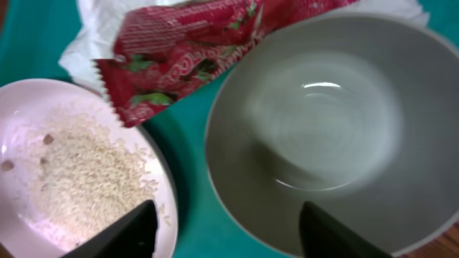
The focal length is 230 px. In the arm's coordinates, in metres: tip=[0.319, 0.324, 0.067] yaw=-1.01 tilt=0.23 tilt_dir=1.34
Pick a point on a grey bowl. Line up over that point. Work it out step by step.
Grey bowl: at (323, 122)
Going straight down, the gripper lands at: (241, 163)
Gap right in the image ~ 0.050 m
Gap up in the image ~ 0.024 m
Image right, in the arm's axes = (cos(yaw), sin(yaw)) = (cos(-1.01), sin(-1.01)) = (0.532, -0.847)
Image up, in the arm's axes = (-sin(yaw), cos(yaw)) = (0.847, 0.532)
Move = gap right * image right + gap up * image up = 0.050 * (0.532, -0.847) + 0.024 * (0.847, 0.532) = (0.047, -0.030) m
Goal = tip + move = (0.319, 0.324) + (0.047, -0.030) = (0.366, 0.294) m
Length of the move = sqrt(0.047**2 + (-0.030)**2) = 0.056 m
Already lined up (within 0.02 m)? 0.056 >= 0.02, so no
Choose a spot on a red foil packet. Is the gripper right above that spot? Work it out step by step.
Red foil packet: at (186, 50)
Going straight down, the gripper lands at: (241, 163)
Gap right in the image ~ -0.021 m
Gap up in the image ~ 0.064 m
Image right, in the arm's axes = (cos(yaw), sin(yaw)) = (cos(-1.01), sin(-1.01)) = (0.532, -0.847)
Image up, in the arm's axes = (-sin(yaw), cos(yaw)) = (0.847, 0.532)
Move = gap right * image right + gap up * image up = -0.021 * (0.532, -0.847) + 0.064 * (0.847, 0.532) = (0.043, 0.052) m
Goal = tip + move = (0.319, 0.324) + (0.043, 0.052) = (0.362, 0.376) m
Length of the move = sqrt(0.043**2 + 0.052**2) = 0.067 m
Lined up (within 0.02 m)? 0.067 >= 0.02, so no
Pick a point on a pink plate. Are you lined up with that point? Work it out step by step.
Pink plate: at (29, 107)
Going straight down, the gripper lands at: (241, 163)
Gap right in the image ~ -0.168 m
Gap up in the image ~ 0.025 m
Image right, in the arm's axes = (cos(yaw), sin(yaw)) = (cos(-1.01), sin(-1.01)) = (0.532, -0.847)
Image up, in the arm's axes = (-sin(yaw), cos(yaw)) = (0.847, 0.532)
Move = gap right * image right + gap up * image up = -0.168 * (0.532, -0.847) + 0.025 * (0.847, 0.532) = (-0.068, 0.156) m
Goal = tip + move = (0.319, 0.324) + (-0.068, 0.156) = (0.251, 0.480) m
Length of the move = sqrt((-0.068)**2 + 0.156**2) = 0.170 m
Lined up (within 0.02 m)? 0.170 >= 0.02, so no
